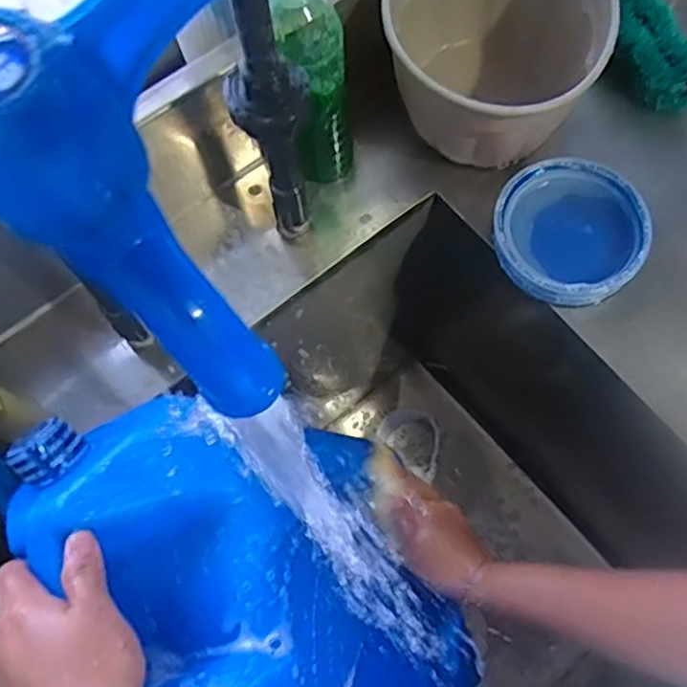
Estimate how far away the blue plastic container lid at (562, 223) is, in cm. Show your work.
Edge pixels: (492, 232), (652, 232)
Physical span ≈ 12.7 cm
Apparent span = 652 - 492 = 160 px
Focal length ≈ 660 px
Depth = focal length × physical span / apparent span = 660 × 12.7 / 160 = 52.4 cm
